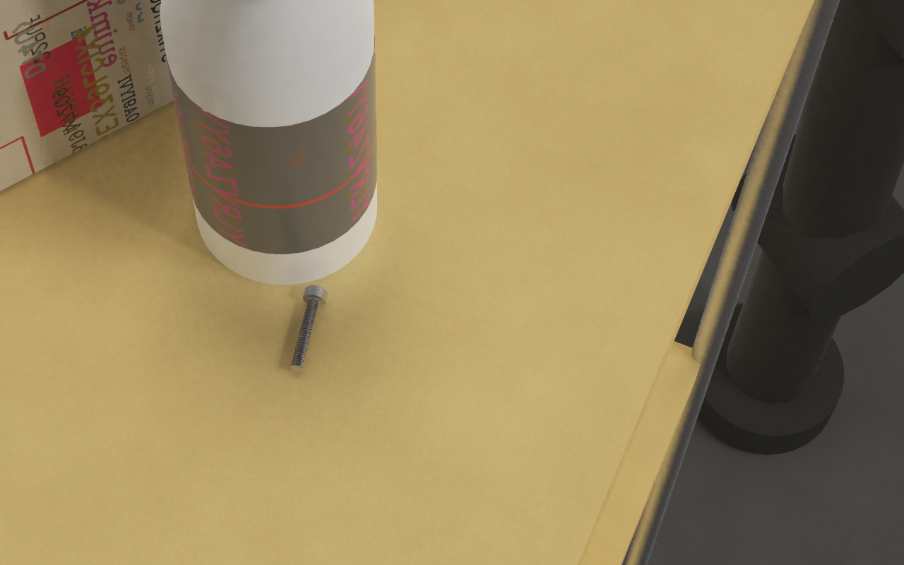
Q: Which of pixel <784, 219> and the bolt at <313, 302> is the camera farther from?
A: pixel <784, 219>
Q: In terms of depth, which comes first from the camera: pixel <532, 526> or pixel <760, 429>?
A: pixel <532, 526>
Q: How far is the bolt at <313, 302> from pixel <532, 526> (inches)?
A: approximately 3.0 inches
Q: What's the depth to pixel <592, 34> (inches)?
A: approximately 19.0 inches
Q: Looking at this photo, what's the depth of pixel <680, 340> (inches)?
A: approximately 43.5 inches
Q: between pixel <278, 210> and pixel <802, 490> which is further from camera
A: pixel <802, 490>
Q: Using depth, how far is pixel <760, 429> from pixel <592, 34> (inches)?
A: approximately 23.4 inches
